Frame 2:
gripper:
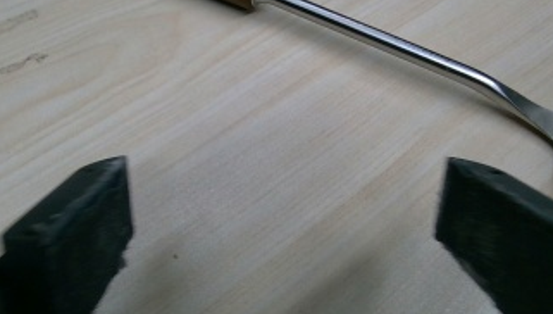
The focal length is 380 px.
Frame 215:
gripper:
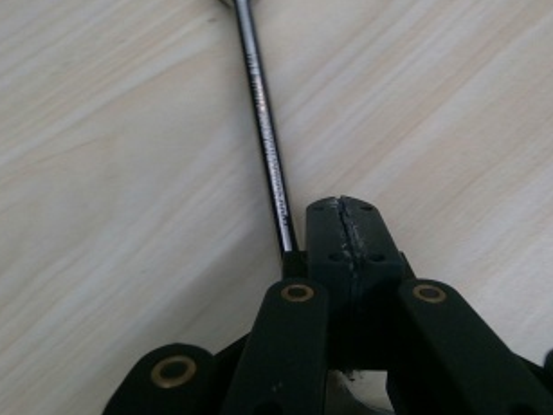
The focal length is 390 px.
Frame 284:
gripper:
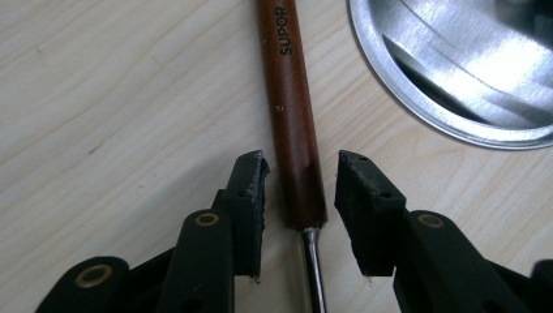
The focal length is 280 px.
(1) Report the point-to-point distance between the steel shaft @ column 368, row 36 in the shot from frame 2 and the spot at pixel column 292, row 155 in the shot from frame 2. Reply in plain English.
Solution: Somewhere around 2.4 in.
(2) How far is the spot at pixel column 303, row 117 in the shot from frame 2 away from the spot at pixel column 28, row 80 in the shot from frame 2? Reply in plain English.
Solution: Roughly 4.2 in in a straight line.
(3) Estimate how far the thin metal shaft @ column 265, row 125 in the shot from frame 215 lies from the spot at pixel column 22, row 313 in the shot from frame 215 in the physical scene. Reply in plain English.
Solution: About 3.6 in.
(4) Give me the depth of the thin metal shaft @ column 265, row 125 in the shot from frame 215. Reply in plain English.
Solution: It's roughly 5.0 in from the lens.
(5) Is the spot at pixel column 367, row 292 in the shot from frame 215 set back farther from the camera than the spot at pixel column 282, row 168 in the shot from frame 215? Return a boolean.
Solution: false
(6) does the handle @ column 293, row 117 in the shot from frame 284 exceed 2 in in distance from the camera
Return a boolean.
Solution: true
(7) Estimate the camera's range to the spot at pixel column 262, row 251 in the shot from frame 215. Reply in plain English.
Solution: The camera is 4.7 in from the spot at pixel column 262, row 251 in the shot from frame 215.
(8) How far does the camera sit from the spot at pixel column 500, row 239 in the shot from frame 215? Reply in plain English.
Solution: 4.6 in.
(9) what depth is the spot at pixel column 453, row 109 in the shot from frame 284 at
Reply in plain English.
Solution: I'd estimate 5.2 in.
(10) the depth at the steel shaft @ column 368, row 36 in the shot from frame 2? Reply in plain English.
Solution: 6.1 in.
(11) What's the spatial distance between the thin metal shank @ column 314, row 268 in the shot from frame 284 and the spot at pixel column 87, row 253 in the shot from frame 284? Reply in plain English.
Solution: Roughly 3.6 in.
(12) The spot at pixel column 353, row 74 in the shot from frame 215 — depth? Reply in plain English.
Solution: The camera is 5.2 in from the spot at pixel column 353, row 74 in the shot from frame 215.
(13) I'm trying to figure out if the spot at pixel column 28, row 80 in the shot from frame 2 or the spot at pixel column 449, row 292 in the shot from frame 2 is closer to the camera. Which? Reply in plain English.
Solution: Closer: the spot at pixel column 449, row 292 in the shot from frame 2
